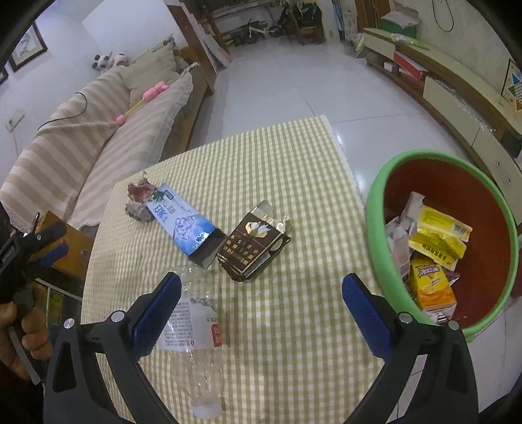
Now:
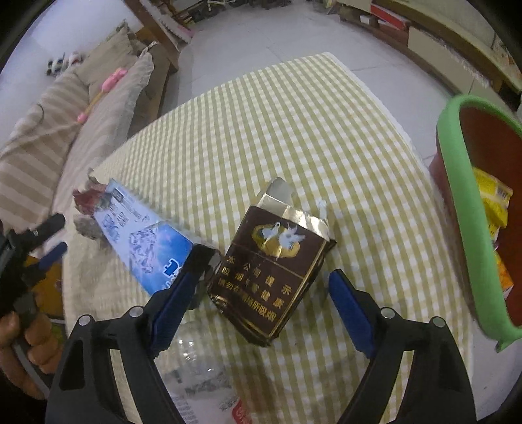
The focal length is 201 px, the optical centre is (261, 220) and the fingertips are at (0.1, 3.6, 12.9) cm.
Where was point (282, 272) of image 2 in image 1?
[256, 244]
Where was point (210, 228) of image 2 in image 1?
[224, 225]
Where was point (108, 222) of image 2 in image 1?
[159, 210]
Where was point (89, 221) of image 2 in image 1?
[140, 207]
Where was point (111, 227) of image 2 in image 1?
[161, 213]
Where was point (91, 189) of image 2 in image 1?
[144, 186]
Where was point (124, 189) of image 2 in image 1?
[173, 192]
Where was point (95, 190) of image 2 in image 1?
[146, 187]
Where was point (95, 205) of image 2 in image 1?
[146, 197]
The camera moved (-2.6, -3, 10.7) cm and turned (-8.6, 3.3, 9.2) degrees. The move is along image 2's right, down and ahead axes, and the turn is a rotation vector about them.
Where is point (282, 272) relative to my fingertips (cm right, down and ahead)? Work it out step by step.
Same point in image 1: (256, 244)
Lens distortion: small
With the camera's turn undone = (256, 244) rotated by (8.6, -3.3, -9.2) degrees = (246, 215)
Parallax in y = 215 − 272 = -57 px
Pixels from centre = 215 − 220 = -5 px
Depth = (focal length × move down − pixels from centre × move ahead) / parallax = (201 × (-3) − (-5) × 10.7) / (-57) = (-603 − (-53.5)) / (-57) = -549.5 / (-57) = 9.6 cm
Right of the camera = (x − centre x) × depth / focal length = (282 − 261) × 9.6 / 201 = 1.0 cm
Down from the camera = (y − centre y) × depth / focal length = (272 − 220) × 9.6 / 201 = 2.5 cm
Offset = (right, down, depth) − fingertips = (1.0, 2.5, 9.6) − (0.1, 3.6, 12.9) = (0.9, -1.1, -3.3) cm
Would the fingertips close on that exact spot? no
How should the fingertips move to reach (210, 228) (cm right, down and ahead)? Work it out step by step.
Same point in image 1: (224, 225)
Lens distortion: small
With the camera's turn undone = (224, 225) rotated by (8.6, -3.3, -9.2) degrees = (211, 202)
Parallax in y = 202 − 228 = -26 px
Pixels from centre = 202 − 220 = -18 px
Depth = (focal length × move down − pixels from centre × move ahead) / parallax = (201 × (-3) − (-18) × 10.7) / (-26) = (-603 − (-192.6)) / (-26) = -410.4 / (-26) = 15.8 cm
Right of the camera = (x − centre x) × depth / focal length = (210 − 261) × 15.8 / 201 = -4.0 cm
Down from the camera = (y − centre y) × depth / focal length = (228 − 220) × 15.8 / 201 = 0.6 cm
Offset = (right, down, depth) − fingertips = (-4.0, 0.6, 15.8) − (0.1, 3.6, 12.9) = (-4.1, -3.0, 2.9) cm
Would the fingertips close on that exact spot? no
